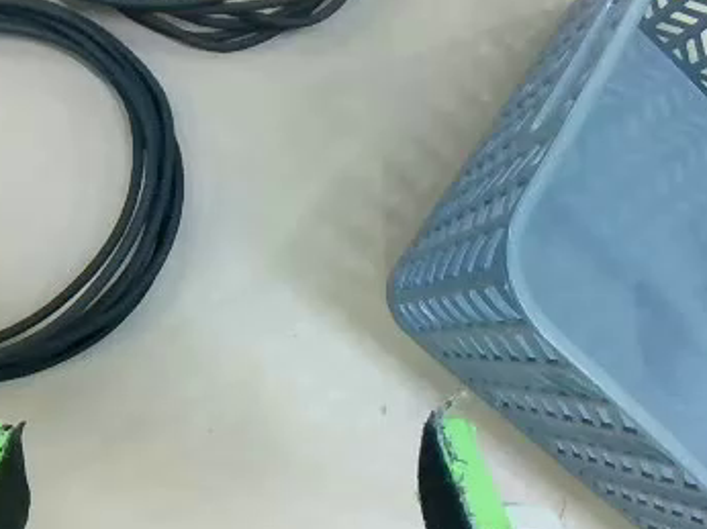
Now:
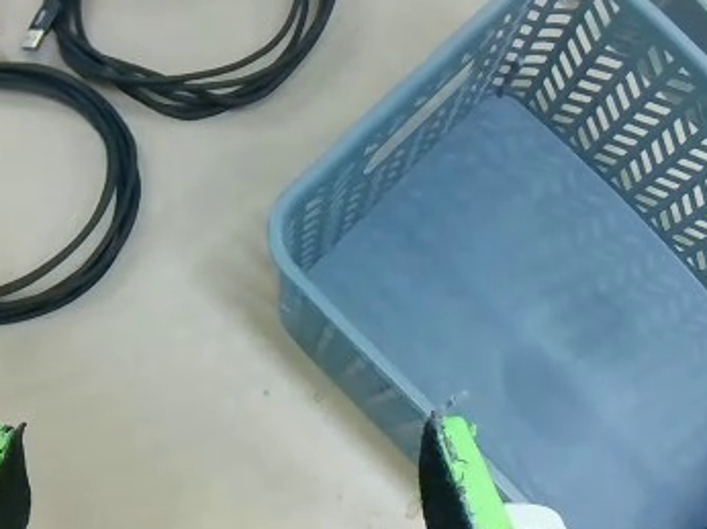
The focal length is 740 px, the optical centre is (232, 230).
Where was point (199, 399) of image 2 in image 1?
[303, 433]
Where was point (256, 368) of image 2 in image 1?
[369, 381]
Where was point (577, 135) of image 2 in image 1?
[684, 47]
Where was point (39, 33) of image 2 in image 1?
out of view
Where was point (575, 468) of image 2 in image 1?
out of view
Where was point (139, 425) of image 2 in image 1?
[232, 480]
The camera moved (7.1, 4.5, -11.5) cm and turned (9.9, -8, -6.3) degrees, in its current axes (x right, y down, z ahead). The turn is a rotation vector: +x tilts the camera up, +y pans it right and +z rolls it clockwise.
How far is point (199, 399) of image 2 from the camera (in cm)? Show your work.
Match in image 1: (303, 433)
Lens distortion: small
Without the rotation = (303, 433) rotated by (-9.9, 8, 6.3) degrees = (385, 599)
Disparity in y = 599 − 399 = 200 px
Pixels from centre = 599 − 230 = 369 px
Depth = (focal length × move down − pixels from centre × move ahead) / disparity = (740 × 4.5 − 369 × (-11.5)) / 200 = (3330 − (-4243.5)) / 200 = 7573.5 / 200 = 37.9 cm
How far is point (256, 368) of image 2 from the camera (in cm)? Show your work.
Match in image 1: (369, 381)
Lens distortion: small
Without the rotation = (369, 381) rotated by (-9.9, 8, 6.3) degrees = (464, 551)
Disparity in x = 464 − 256 = 208 px
Pixels from centre = 464 − 232 = 232 px
Depth = (focal length × move right − pixels from centre × move ahead) / disparity = (740 × 7.1 − 232 × (-11.5)) / 208 = (5254 − (-2668)) / 208 = 7922 / 208 = 38.1 cm
